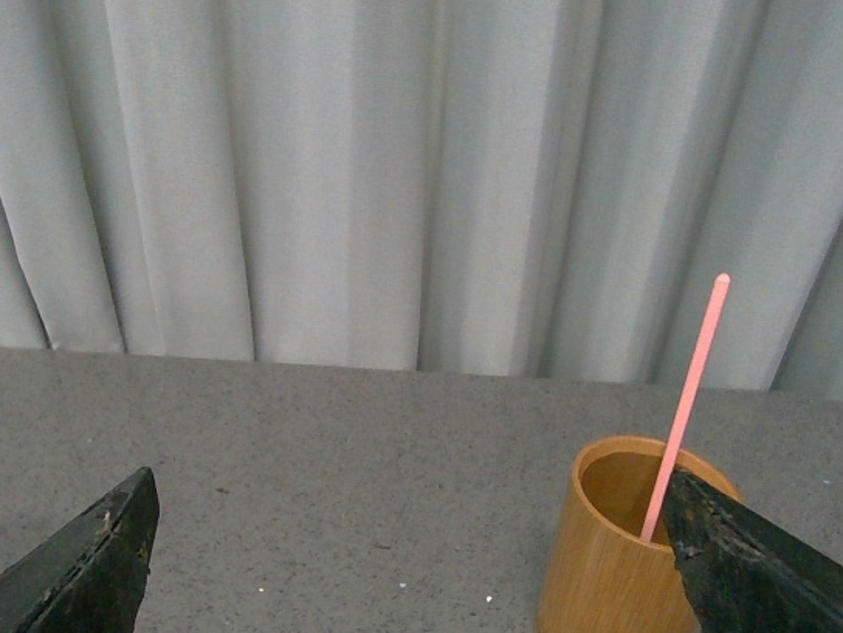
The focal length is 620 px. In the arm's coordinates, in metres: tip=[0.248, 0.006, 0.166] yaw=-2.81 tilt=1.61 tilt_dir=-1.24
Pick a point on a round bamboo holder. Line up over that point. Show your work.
Round bamboo holder: at (629, 576)
Where the gripper would land: below the picture
Gap right in the picture ≈ 0.120 m
Gap up in the picture ≈ 0.128 m
Picture right, in the arm's axes = (cos(yaw), sin(yaw)) = (cos(-2.81), sin(-2.81)) = (-0.946, -0.326)
Picture up, in the arm's axes = (-sin(yaw), cos(yaw)) = (0.326, -0.946)
Move = gap right · picture right + gap up · picture up = 0.120 · (-0.946, -0.326) + 0.128 · (0.326, -0.946) = (-0.072, -0.160) m
New position = tip + move = (0.248, 0.006) + (-0.072, -0.160) = (0.176, -0.154) m
Length of the move = √((-0.072)² + (-0.160)²) = 0.175 m
Already lined up (within 0.02 m)? 0.175 ≥ 0.02, so no
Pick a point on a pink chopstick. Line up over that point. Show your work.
Pink chopstick: at (687, 408)
Where the gripper would land: below the picture
Gap right in the picture ≈ 0.166 m
Gap up in the picture ≈ 0.191 m
Picture right, in the arm's axes = (cos(yaw), sin(yaw)) = (cos(-2.81), sin(-2.81)) = (-0.946, -0.326)
Picture up, in the arm's axes = (-sin(yaw), cos(yaw)) = (0.326, -0.946)
Move = gap right · picture right + gap up · picture up = 0.166 · (-0.946, -0.326) + 0.191 · (0.326, -0.946) = (-0.095, -0.235) m
New position = tip + move = (0.248, 0.006) + (-0.095, -0.235) = (0.153, -0.229) m
Length of the move = √((-0.095)² + (-0.235)²) = 0.253 m
Already lined up (within 0.02 m)? 0.253 ≥ 0.02, so no
